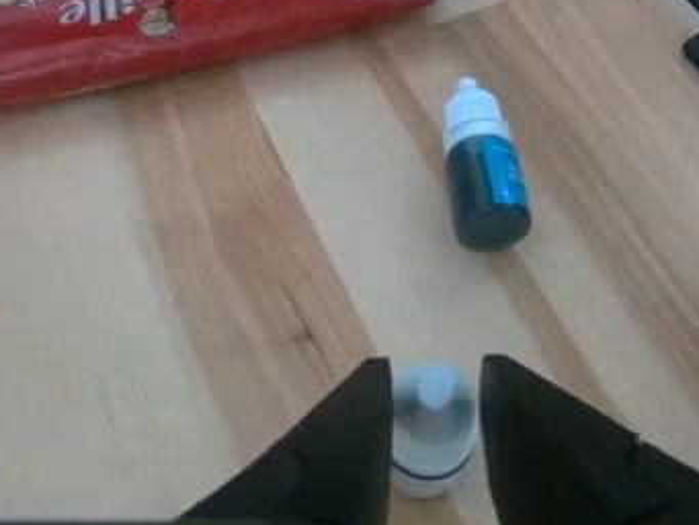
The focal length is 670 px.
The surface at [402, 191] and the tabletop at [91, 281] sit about 8.4 cm from each other.
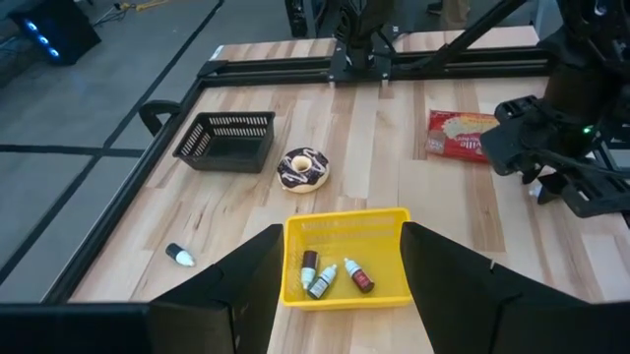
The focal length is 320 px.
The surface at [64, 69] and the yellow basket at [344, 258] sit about 394.8 cm from each other.
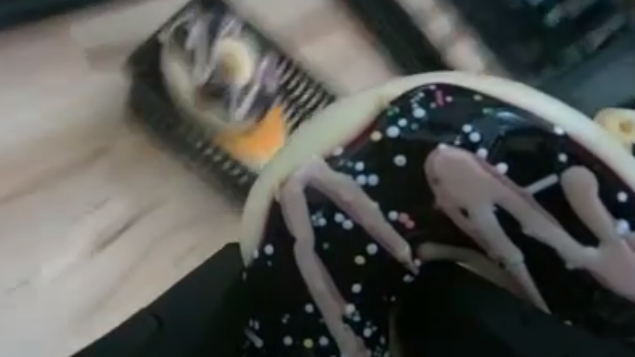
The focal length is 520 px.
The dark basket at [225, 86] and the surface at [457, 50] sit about 43.2 cm from each other.
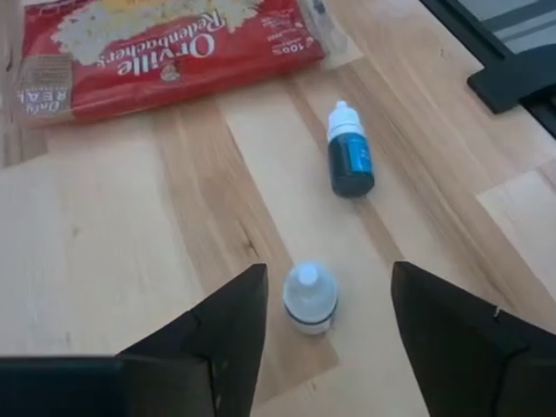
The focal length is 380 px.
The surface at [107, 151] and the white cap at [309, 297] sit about 13.4 cm from each other.
